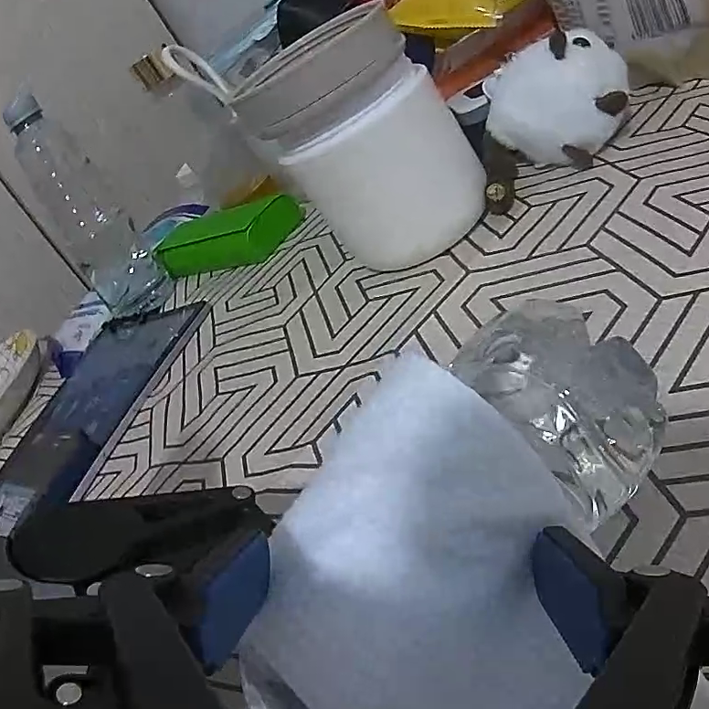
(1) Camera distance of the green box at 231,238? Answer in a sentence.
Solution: I'd estimate 20 in.
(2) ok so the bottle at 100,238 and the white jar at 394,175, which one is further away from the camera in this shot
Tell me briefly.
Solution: the bottle
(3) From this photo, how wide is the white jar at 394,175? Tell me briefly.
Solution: Maybe 4 in.
